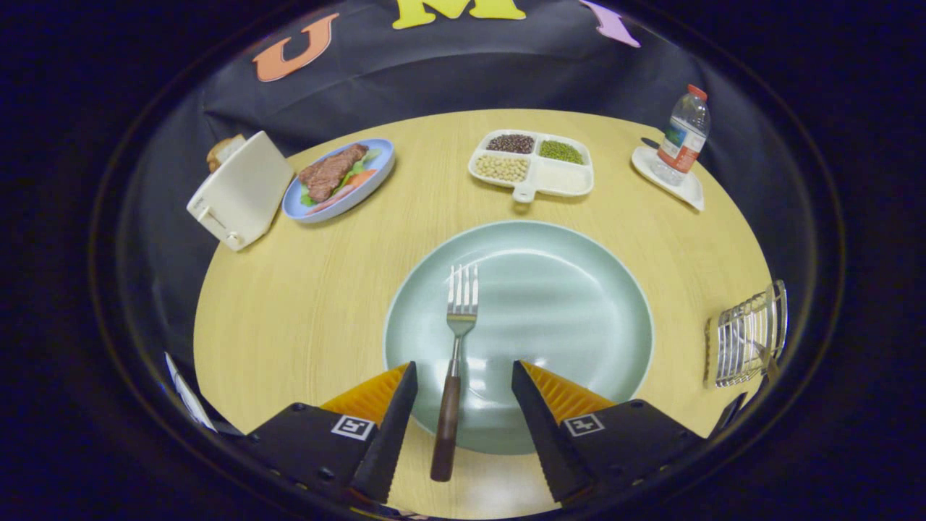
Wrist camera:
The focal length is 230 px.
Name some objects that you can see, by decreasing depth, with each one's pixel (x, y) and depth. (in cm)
1. cooked steak: [322, 177], 27.4 cm
2. blue plate: [291, 205], 26.7 cm
3. white divided tray: [545, 176], 25.5 cm
4. fork with wooden handle: [462, 305], 18.7 cm
5. light green plate: [551, 297], 18.3 cm

